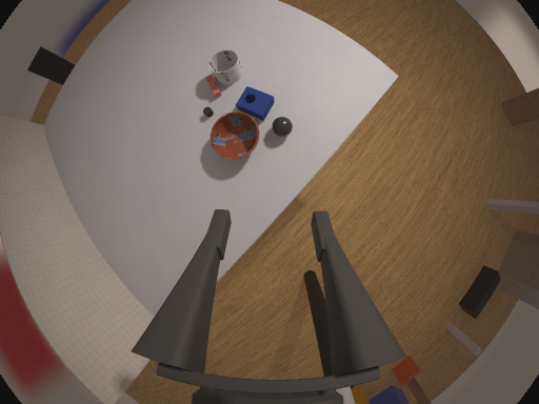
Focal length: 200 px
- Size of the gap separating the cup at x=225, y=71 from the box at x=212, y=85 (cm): 0.8
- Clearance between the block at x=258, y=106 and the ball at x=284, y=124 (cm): 2.3
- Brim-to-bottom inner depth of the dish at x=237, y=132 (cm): 3.9
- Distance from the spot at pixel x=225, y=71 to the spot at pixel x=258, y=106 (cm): 14.3
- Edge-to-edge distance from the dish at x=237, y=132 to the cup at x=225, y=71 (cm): 9.0
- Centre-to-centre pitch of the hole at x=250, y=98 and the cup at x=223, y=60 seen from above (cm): 10.2
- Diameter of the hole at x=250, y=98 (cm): 2.1
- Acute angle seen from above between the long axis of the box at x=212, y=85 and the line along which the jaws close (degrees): 62
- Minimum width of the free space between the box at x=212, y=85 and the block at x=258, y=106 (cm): 5.4
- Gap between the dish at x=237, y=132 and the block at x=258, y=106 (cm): 1.3
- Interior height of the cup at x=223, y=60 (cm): 5.2
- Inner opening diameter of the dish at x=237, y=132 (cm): 8.8
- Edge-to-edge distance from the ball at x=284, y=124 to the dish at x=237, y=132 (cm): 2.6
